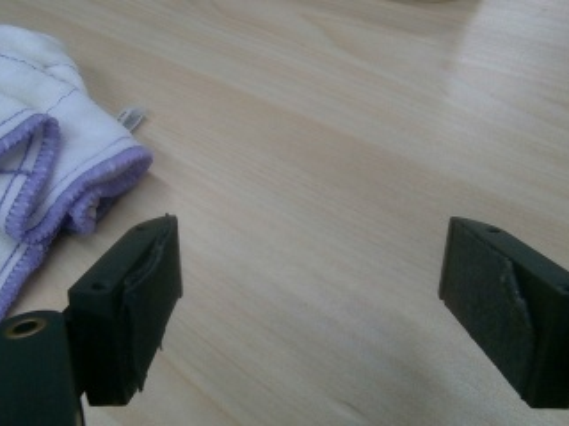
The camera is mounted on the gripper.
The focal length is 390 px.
Quick check: how far is the point at (148, 295) from the point at (176, 403)?
(a) 7.2 cm (b) 3.8 cm
Answer:
a
Could you estimate how much farther the point at (393, 212) is from the camera than the point at (148, 295)?
(a) 6.0 cm (b) 8.5 cm
Answer:
b
Which would the camera see as farther away: the point at (299, 274) or the point at (303, 109)?
(a) the point at (299, 274) (b) the point at (303, 109)
Answer:
b
dist the point at (303, 109) to the point at (393, 212)?
(a) 2.1 cm (b) 6.8 cm (c) 3.8 cm (d) 12.2 cm
Answer:
b
what is distance of the point at (408, 190) to the camera
(a) 15.5 cm (b) 7.6 cm (c) 10.8 cm
Answer:
a
